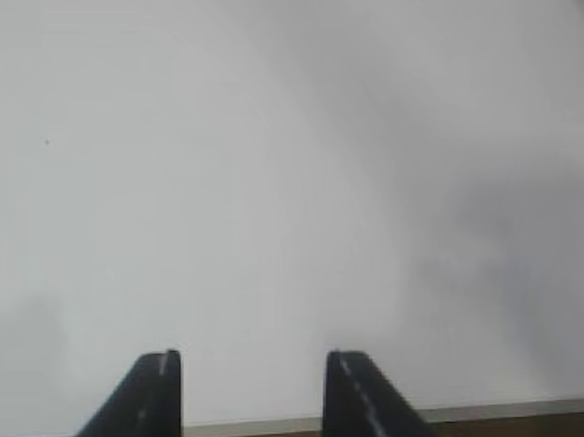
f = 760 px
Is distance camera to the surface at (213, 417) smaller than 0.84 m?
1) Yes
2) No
1)
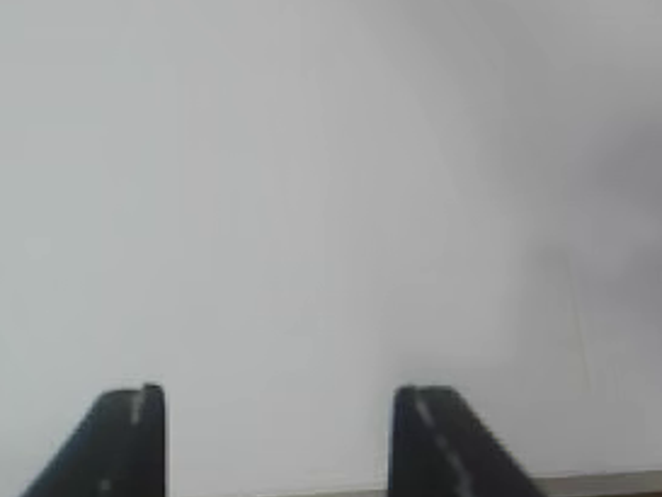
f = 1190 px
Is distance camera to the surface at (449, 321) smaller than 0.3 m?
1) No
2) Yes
1)
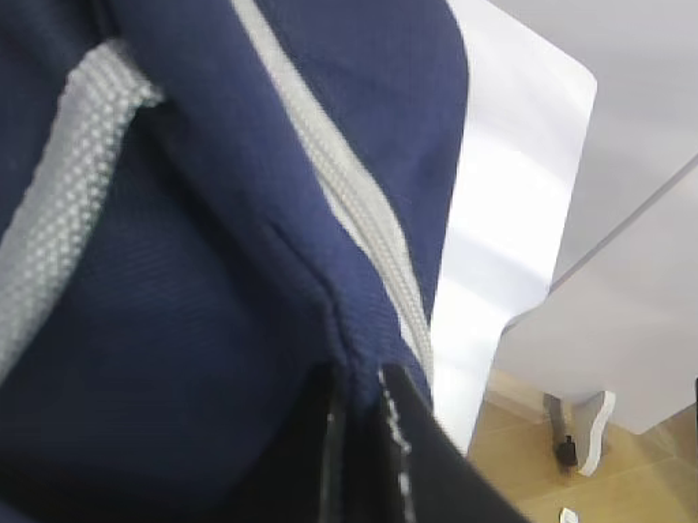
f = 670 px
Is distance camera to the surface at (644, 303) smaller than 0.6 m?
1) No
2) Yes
1)
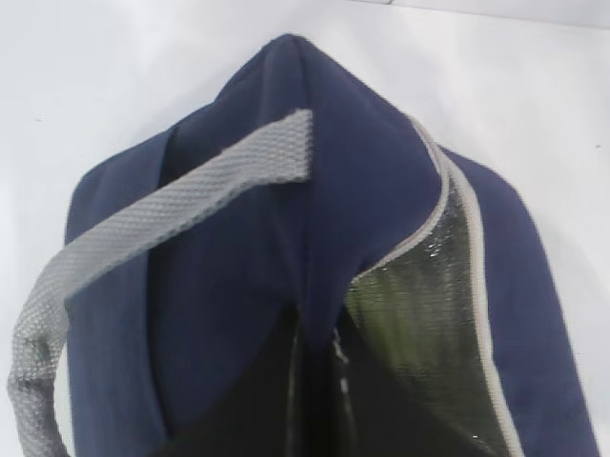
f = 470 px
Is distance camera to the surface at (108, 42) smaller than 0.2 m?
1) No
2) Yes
1)
